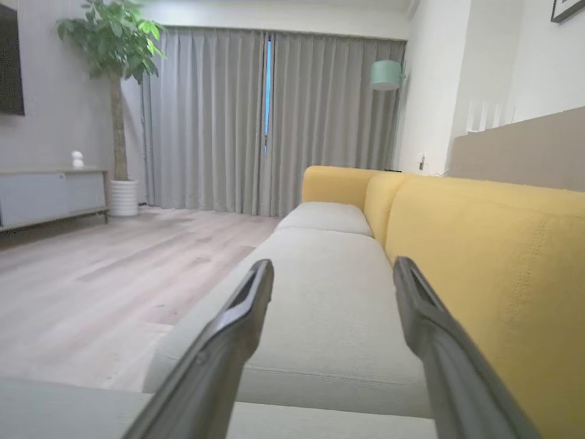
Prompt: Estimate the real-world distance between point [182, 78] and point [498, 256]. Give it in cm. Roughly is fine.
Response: 395 centimeters

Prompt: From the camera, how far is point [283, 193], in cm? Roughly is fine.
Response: 370 centimeters

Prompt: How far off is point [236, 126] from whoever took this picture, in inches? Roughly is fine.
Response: 145 inches

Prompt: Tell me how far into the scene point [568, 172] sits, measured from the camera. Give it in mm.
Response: 700 millimeters

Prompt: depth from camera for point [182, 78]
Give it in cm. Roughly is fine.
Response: 368 centimeters

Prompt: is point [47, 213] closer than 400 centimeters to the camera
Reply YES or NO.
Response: YES

